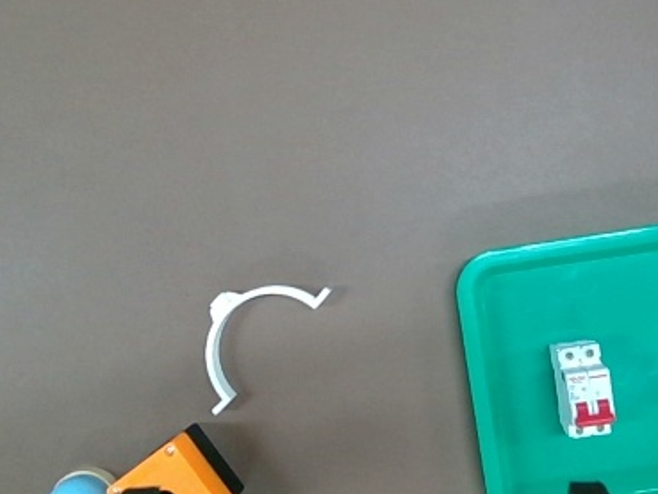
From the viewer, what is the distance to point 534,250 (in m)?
0.590

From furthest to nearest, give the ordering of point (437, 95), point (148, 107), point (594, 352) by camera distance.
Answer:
1. point (148, 107)
2. point (437, 95)
3. point (594, 352)

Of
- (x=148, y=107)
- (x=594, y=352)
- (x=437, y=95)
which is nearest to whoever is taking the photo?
(x=594, y=352)

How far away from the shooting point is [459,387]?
624mm

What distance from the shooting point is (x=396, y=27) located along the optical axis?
0.623 meters

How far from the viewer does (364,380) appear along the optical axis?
63.7 centimetres

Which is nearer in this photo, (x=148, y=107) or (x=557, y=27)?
(x=557, y=27)

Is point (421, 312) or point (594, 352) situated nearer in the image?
point (594, 352)

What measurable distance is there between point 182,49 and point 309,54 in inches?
4.63

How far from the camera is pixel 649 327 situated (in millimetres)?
595

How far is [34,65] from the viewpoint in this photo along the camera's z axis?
0.676m

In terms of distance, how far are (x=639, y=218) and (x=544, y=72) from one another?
0.517ft

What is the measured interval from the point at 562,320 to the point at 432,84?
244mm

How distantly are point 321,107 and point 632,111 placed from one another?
11.07 inches

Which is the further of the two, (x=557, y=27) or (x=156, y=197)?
(x=156, y=197)

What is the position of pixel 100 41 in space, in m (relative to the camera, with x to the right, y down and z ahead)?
(-0.209, -0.190, 0.666)

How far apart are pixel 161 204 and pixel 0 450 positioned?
11.08 inches

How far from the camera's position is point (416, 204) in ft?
2.051

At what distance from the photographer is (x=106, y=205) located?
2.195 ft

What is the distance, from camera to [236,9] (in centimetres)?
64.5

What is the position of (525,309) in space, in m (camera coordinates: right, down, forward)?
(0.178, 0.057, 0.612)

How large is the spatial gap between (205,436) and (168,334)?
100 millimetres

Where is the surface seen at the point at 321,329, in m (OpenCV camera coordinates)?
(-0.005, 0.075, 0.641)
